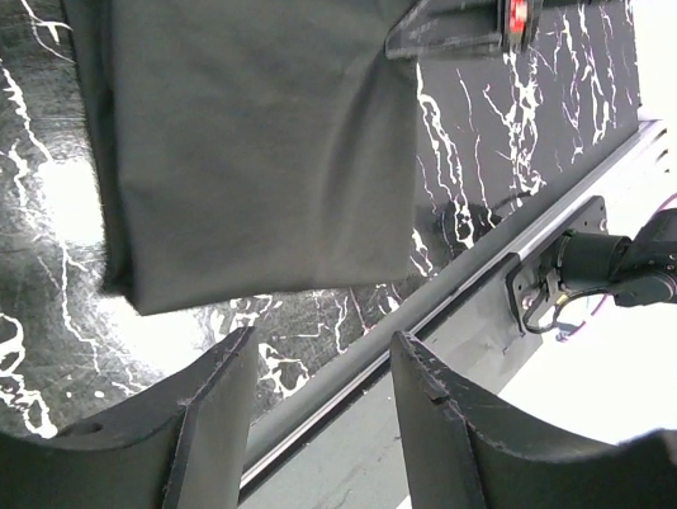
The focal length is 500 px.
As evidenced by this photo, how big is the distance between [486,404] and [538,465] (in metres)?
0.044

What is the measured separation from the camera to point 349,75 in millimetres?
333

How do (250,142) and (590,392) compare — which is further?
(590,392)

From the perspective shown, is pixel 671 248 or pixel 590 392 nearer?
pixel 671 248

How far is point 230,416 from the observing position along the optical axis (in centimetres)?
10.8

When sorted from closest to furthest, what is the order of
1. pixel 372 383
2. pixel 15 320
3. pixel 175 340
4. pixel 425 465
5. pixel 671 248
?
pixel 425 465, pixel 15 320, pixel 175 340, pixel 372 383, pixel 671 248

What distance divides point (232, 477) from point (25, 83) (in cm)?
21.9

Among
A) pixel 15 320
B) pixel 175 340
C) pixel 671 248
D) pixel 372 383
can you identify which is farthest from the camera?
pixel 671 248

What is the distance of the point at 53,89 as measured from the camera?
0.241 m

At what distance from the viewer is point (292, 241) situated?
320 millimetres

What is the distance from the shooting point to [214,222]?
0.287m

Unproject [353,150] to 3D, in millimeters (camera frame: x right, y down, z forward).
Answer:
(10, -72, 347)

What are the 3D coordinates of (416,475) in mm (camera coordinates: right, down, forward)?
(17, 49, 107)

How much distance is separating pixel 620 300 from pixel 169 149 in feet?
1.406

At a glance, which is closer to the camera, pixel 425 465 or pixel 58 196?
pixel 425 465

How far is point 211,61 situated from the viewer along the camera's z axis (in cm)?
27.1

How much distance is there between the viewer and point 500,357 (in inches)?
19.52

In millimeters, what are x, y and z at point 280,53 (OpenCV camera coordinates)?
(-34, -119, 297)

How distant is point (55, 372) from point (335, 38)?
256mm

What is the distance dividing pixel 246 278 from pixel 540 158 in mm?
356

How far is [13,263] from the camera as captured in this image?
236 millimetres

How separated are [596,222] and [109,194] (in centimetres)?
53.6

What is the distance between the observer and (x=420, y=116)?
0.400 metres
